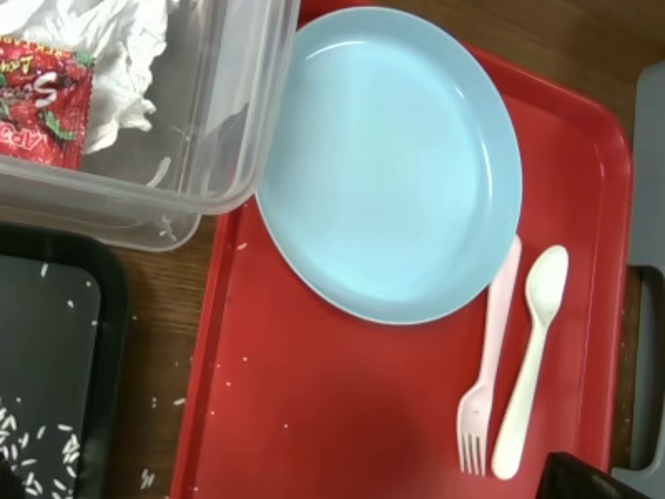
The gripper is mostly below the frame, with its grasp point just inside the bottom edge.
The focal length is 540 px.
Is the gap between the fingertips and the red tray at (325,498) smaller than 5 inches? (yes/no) No.
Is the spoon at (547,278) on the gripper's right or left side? Right.
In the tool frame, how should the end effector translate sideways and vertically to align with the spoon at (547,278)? 18.0 centimetres right / 8.0 centimetres down.
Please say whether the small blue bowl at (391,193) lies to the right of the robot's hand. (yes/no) Yes.
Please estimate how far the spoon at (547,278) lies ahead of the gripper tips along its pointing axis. Around 25.8 centimetres.
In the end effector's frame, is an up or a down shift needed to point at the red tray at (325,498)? Down.
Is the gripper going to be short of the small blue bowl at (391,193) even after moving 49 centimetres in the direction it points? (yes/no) No.
